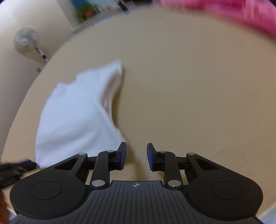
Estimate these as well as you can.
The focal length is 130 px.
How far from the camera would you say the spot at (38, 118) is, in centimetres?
39.7
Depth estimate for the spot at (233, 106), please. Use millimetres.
196
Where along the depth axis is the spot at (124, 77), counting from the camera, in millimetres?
341
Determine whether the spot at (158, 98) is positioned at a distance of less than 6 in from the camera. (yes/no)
No
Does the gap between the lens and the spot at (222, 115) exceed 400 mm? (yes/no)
No
